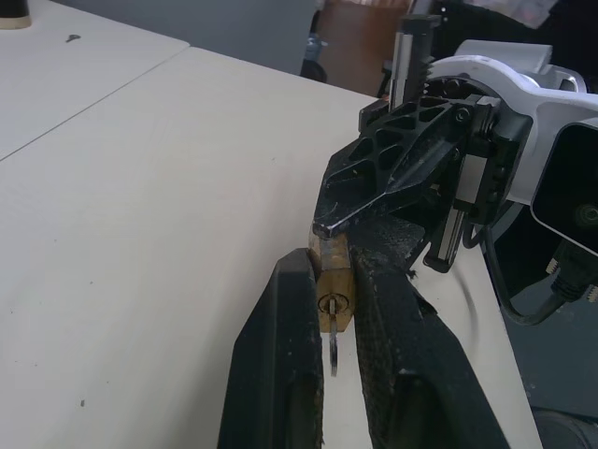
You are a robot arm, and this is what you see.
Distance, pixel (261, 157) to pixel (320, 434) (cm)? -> ~30.6 centimeters
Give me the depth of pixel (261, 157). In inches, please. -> Looks like 13.7 inches.
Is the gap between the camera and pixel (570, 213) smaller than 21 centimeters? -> yes
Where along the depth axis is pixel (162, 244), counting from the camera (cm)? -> Somewhere near 24.2 centimeters.
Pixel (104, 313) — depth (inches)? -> The camera is 7.8 inches from pixel (104, 313).
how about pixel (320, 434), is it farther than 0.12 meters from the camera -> no
